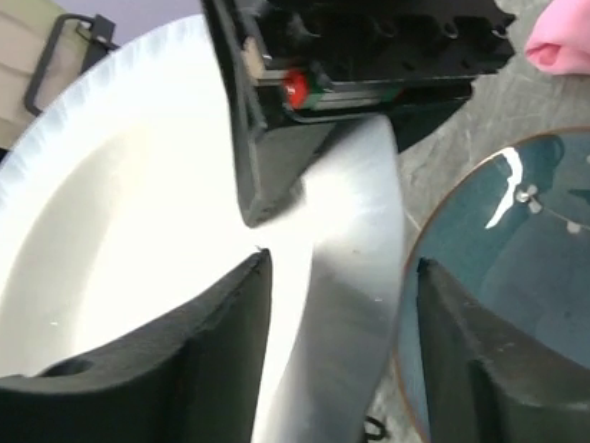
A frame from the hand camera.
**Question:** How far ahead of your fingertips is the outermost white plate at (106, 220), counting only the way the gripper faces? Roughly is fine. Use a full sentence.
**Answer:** Along the gripper's pointing direction, the outermost white plate at (106, 220) lies ahead of the fingertips by 6 cm.

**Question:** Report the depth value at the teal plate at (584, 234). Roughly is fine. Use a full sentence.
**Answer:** The z-distance from the camera to the teal plate at (584, 234) is 33 cm.

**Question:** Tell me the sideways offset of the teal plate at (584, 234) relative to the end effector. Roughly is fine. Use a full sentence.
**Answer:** Lining my fingers up with the teal plate at (584, 234) takes a sideways move of 13 cm right.

